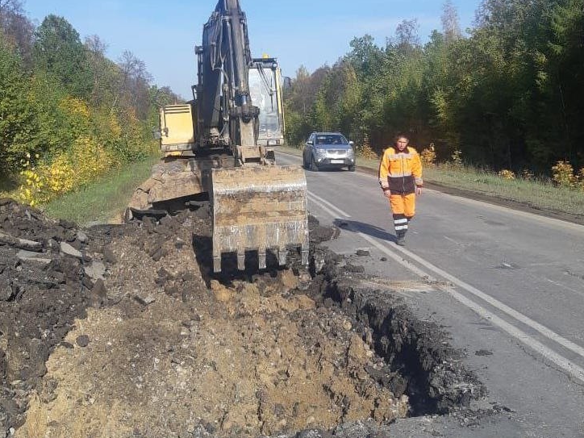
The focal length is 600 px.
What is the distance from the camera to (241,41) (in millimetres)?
9908

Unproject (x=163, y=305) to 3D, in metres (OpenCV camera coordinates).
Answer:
(-1.71, 1.15, 7.90)

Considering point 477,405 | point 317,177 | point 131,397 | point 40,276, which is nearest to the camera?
point 477,405

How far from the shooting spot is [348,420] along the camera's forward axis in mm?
5343

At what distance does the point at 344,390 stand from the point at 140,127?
46.5m

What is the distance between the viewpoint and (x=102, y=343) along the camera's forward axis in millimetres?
6767

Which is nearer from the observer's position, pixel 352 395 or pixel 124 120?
pixel 352 395

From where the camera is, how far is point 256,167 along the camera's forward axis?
27.1 ft

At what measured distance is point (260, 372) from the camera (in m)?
6.30

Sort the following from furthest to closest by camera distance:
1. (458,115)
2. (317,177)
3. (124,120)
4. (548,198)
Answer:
(124,120)
(458,115)
(317,177)
(548,198)

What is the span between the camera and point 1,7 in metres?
62.8

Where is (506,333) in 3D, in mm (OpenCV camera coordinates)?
(2143, 1143, 6061)

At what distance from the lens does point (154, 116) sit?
4660 centimetres

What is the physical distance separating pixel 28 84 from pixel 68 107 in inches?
291

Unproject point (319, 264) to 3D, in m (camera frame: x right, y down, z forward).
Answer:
(0.40, 0.69, 8.99)

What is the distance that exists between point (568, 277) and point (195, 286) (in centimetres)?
501

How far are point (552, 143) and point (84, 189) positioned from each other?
64.4 ft

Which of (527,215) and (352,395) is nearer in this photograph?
(352,395)

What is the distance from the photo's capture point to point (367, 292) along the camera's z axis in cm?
755

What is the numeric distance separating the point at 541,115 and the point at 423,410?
80.2ft

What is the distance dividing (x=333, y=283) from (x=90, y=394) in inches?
140

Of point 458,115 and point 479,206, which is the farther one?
point 458,115

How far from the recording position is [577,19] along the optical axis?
24029 millimetres
